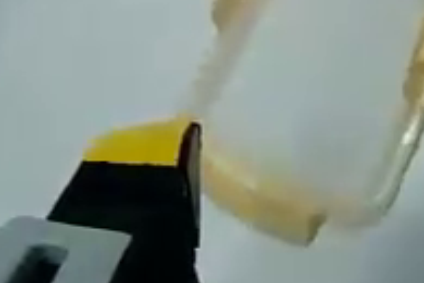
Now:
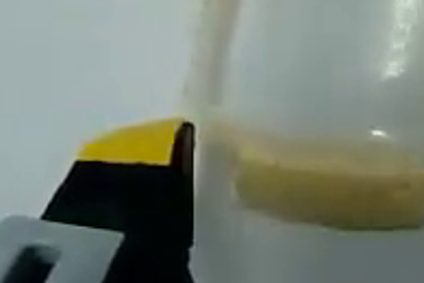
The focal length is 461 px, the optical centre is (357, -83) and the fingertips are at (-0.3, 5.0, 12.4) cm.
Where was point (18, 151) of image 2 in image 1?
[66, 113]
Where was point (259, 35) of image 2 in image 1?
[245, 80]
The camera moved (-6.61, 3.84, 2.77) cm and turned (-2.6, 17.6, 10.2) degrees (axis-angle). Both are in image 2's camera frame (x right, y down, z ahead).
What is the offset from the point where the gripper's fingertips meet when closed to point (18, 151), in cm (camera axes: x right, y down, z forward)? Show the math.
Match in image 1: (66, 113)
Lens distortion: too large to triangulate
Depth ≈ 13.6 cm
Right of the camera ≈ -14.3 cm
Down from the camera ≈ 9.9 cm
From the fingertips = (right, down, depth) − fingertips = (-14.3, 9.9, 13.6) − (-0.3, 5.0, 12.4) = (-14.0, 4.9, 1.2) cm
If I closed now, would that point be between the fingertips? no
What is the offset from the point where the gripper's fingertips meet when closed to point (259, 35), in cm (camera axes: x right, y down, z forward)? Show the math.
Match in image 1: (245, 80)
Lens distortion: significant, but it mostly cancels in the depth
Corrected for the turn = (245, 80) rotated by (2.6, -17.6, -10.2) degrees = (116, 108)
Shift in x = 116 − 259 = -143 px
Pixels from centre = 116 − 357 = -241 px
Depth = (focal length × move right − pixels from centre × move ahead) / shift = (461 × (-6.61) − (-241) × 2.77) / (-143) = (-3047.21 − (-667.57)) / (-143) = -2379.64 / (-143) = 16.6 cm
Right of the camera ≈ -3.7 cm
Down from the camera ≈ 4.4 cm
From the fingertips = (right, down, depth) − fingertips = (-3.7, 4.4, 16.6) − (-0.3, 5.0, 12.4) = (-3.4, -0.6, 4.2) cm
If I closed now, would that point be between the fingertips? no
